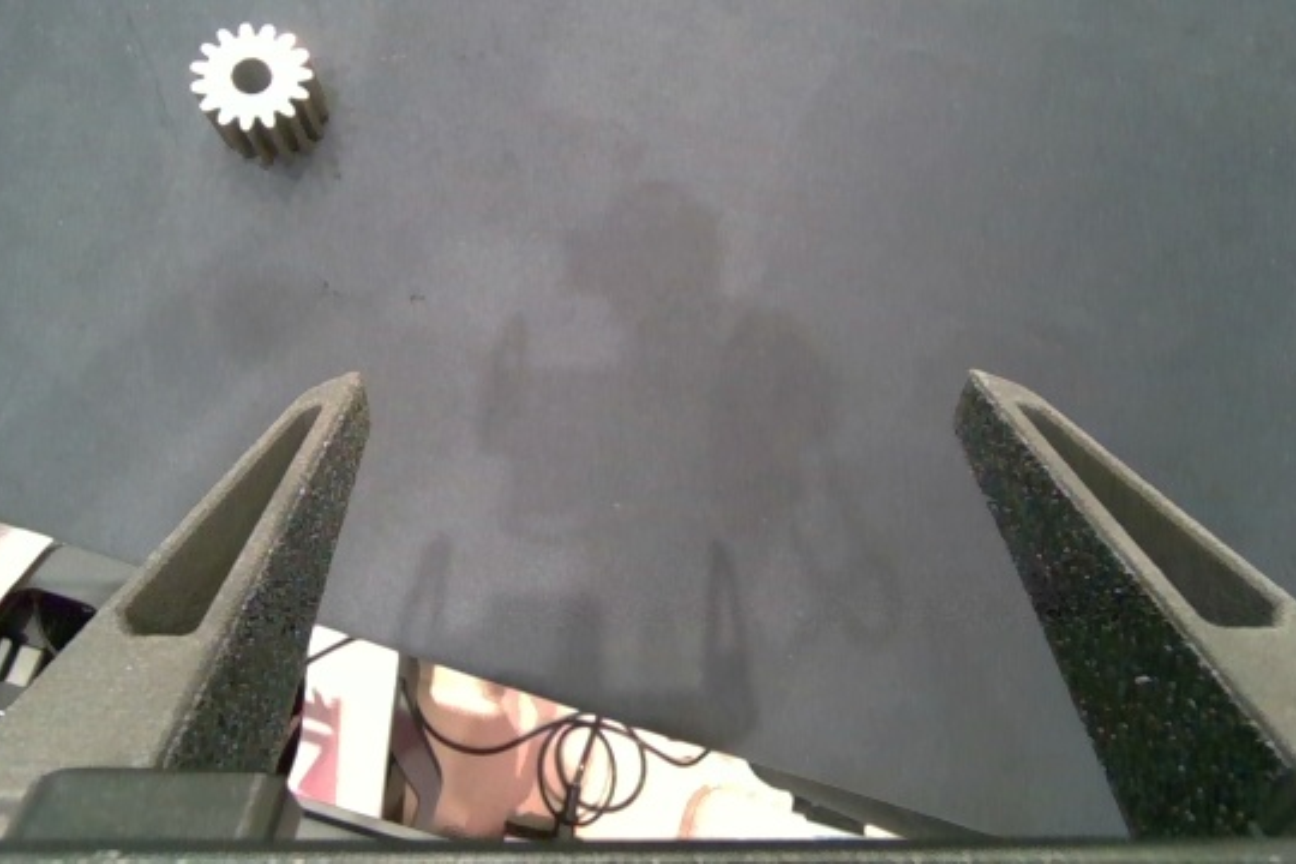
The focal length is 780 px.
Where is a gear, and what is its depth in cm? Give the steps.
Pixel: (258, 87)
Edges: (206, 112), (313, 71)
Span in pixels = √((313 − 206)² + (112 − 71)²) = 115 px
True span ≈ 4.0 cm
Depth = focal length × true span / span in pixels = 780 × 4.0 / 115 = 27.1 cm
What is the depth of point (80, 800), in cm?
6.0
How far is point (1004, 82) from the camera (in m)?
0.330
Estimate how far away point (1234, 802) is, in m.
0.069
